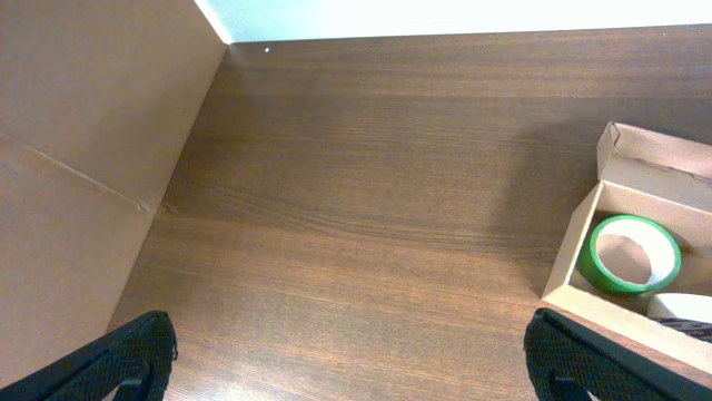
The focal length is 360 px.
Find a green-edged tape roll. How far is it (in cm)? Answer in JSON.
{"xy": [634, 227], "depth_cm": 43.9}
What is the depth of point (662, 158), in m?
0.479
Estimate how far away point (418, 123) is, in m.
0.619
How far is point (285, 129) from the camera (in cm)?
68.2
